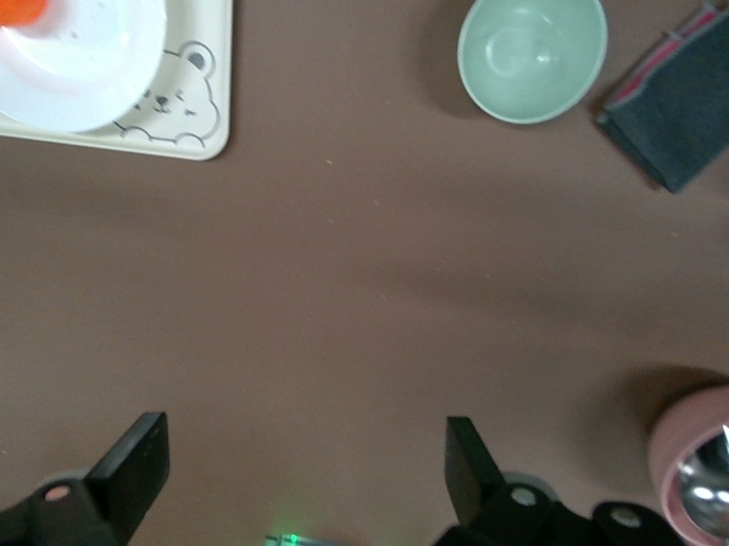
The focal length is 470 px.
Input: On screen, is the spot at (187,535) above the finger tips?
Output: No.
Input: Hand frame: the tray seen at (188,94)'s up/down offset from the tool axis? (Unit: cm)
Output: Roughly 18.4 cm up.
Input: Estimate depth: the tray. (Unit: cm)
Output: It's 46.9 cm away.
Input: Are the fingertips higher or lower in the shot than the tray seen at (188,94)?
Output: The fingertips are lower in the shot.
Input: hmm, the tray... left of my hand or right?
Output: Left.
